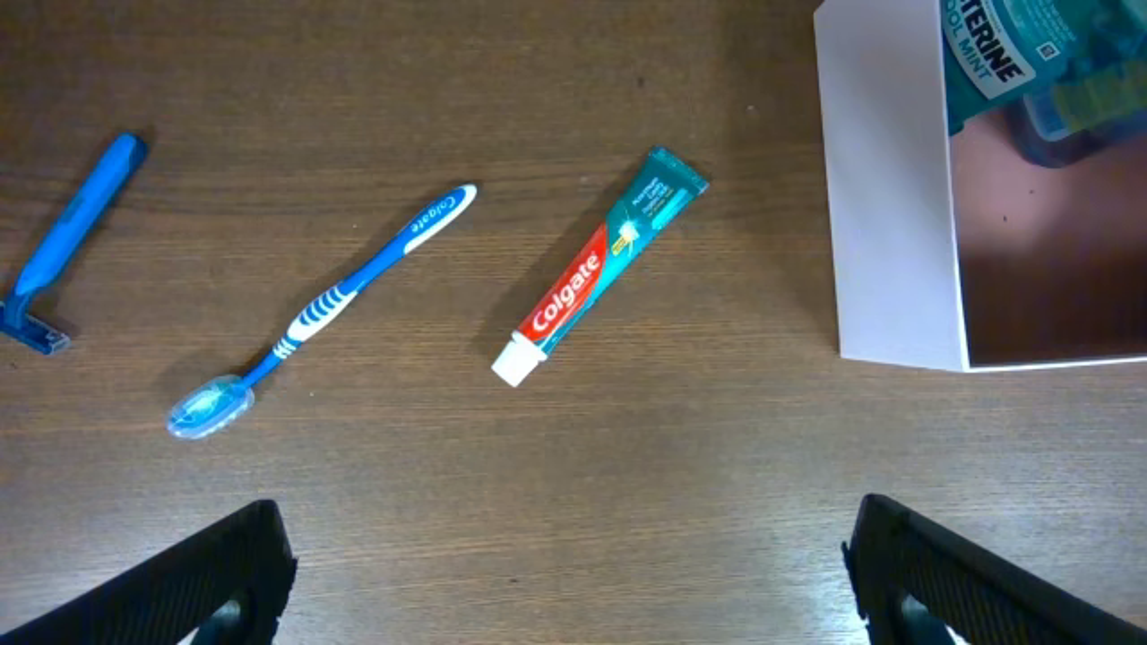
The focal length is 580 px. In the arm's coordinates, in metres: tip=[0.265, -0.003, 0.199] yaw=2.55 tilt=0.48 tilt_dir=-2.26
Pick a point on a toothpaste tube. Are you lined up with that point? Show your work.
Toothpaste tube: pixel (667, 187)
Where the gripper would land: (549, 396)
Offset right in the picture: about 0.058 m
Offset up in the picture: about 0.109 m
Picture right, in the arm's axes = (cos(yaw), sin(yaw)) = (cos(2.55), sin(2.55)) = (-0.830, 0.558)
Picture up, in the arm's axes = (-sin(yaw), cos(yaw)) = (-0.558, -0.830)
Move = offset right * picture right + offset up * picture up = 0.058 * (-0.830, 0.558) + 0.109 * (-0.558, -0.830) = (-0.109, -0.058) m
Target = tip + move = (0.265, -0.003) + (-0.109, -0.058) = (0.156, -0.061) m
Length of the move = sqrt((-0.109)^2 + (-0.058)^2) = 0.123 m
Lined up (within 0.02 m)? 0.123 >= 0.02, so no
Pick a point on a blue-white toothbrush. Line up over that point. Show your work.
Blue-white toothbrush: pixel (217, 404)
Where the gripper would land: (549, 396)
Offset right in the picture: about -0.161 m
Offset up in the picture: about -0.004 m
Picture right, in the arm's axes = (cos(yaw), sin(yaw)) = (cos(2.55), sin(2.55)) = (-0.830, 0.558)
Picture up, in the arm's axes = (-sin(yaw), cos(yaw)) = (-0.558, -0.830)
Move = offset right * picture right + offset up * picture up = -0.161 * (-0.830, 0.558) + (-0.004) * (-0.558, -0.830) = (0.136, -0.087) m
Target = tip + move = (0.265, -0.003) + (0.136, -0.087) = (0.401, -0.090) m
Length of the move = sqrt(0.136^2 + (-0.087)^2) = 0.161 m
Lined up already (within 0.02 m)? 0.161 >= 0.02, so no
